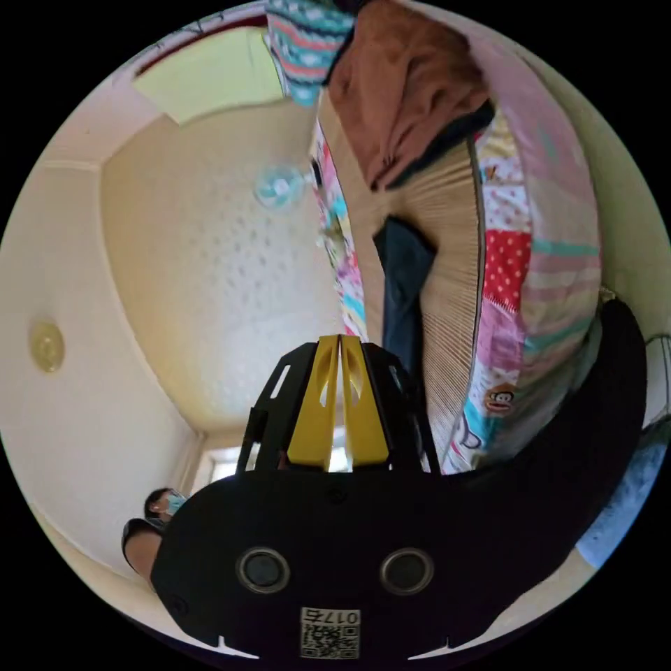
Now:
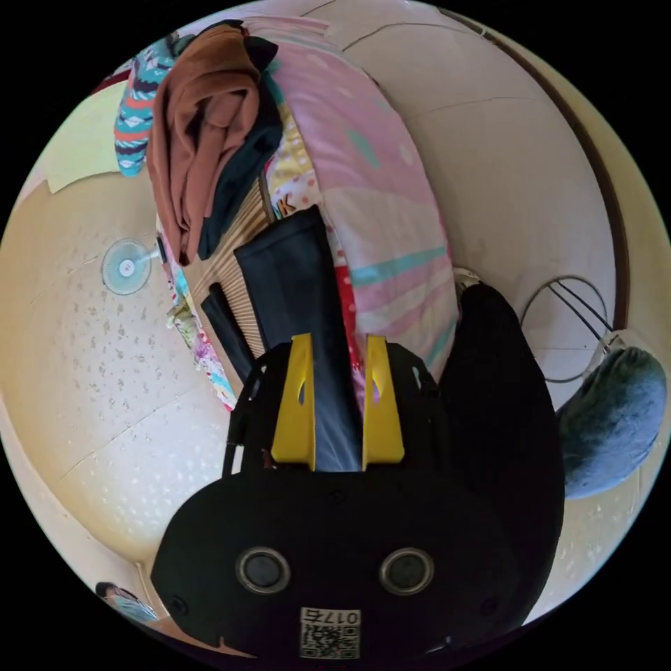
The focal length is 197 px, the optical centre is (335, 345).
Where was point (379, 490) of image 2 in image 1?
on the gripper
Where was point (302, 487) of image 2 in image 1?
on the gripper
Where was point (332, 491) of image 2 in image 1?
on the gripper
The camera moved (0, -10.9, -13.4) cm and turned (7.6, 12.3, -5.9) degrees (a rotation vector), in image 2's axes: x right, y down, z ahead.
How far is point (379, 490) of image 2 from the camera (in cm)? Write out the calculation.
Same point in image 1: it moves with the camera, so can't triangulate
Depth: about 4.5 cm
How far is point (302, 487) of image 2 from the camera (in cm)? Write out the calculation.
Same point in image 1: it moves with the camera, so can't triangulate
Depth: about 4.6 cm
